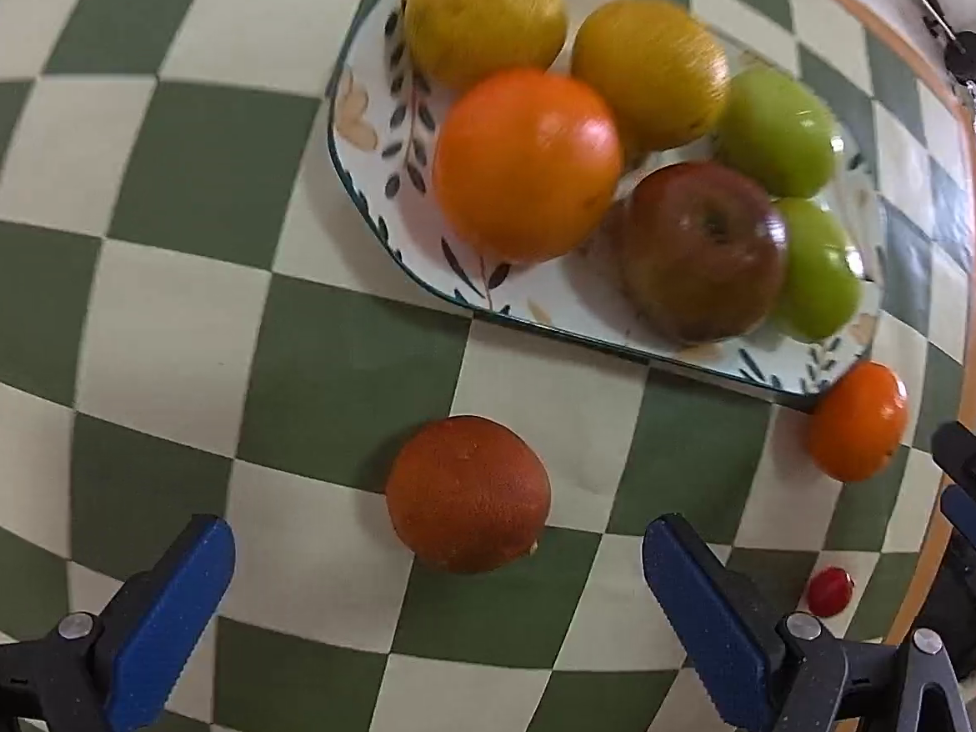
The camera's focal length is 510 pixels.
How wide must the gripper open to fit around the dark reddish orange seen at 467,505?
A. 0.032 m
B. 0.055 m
B
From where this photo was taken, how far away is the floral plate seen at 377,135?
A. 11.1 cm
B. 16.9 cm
B
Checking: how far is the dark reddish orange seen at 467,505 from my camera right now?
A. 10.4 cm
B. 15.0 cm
B
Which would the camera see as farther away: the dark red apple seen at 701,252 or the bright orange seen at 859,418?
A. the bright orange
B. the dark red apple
A
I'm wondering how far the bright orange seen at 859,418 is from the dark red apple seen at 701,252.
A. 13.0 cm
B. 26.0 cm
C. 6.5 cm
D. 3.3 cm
A
